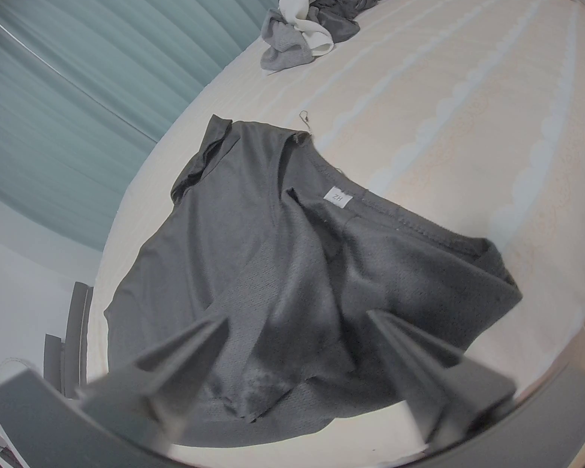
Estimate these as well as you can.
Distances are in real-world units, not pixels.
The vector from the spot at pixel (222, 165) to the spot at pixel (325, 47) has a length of 26.3 centimetres.
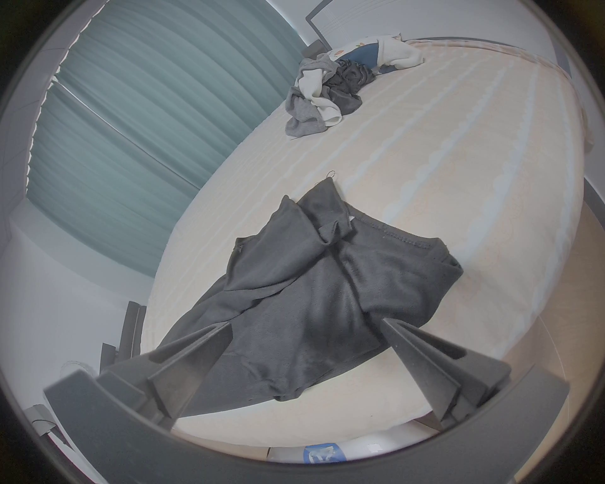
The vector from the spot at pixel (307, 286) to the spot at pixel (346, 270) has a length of 4.1 centimetres.
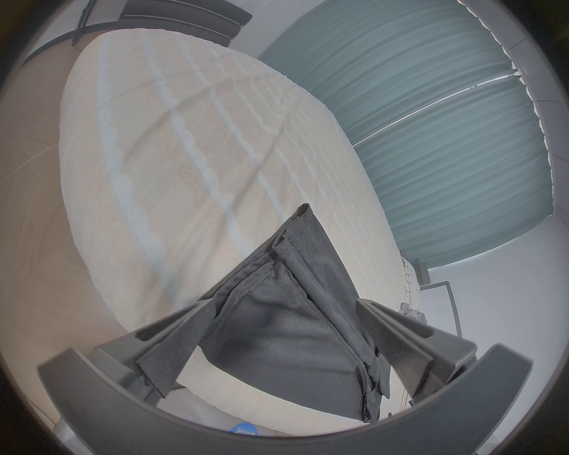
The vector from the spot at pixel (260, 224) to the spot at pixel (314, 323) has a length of 13.8 centimetres.
